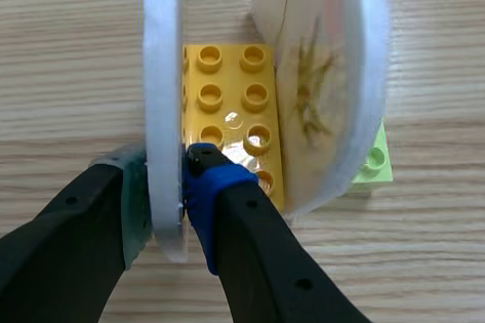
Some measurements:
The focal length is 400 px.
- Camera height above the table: 6.2 in
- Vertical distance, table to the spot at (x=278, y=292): 3.6 in
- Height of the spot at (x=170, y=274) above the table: 0.0 in
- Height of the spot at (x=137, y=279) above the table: 0.0 in
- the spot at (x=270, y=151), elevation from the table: 1.1 in
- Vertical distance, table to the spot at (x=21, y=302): 3.5 in
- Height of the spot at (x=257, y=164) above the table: 1.0 in
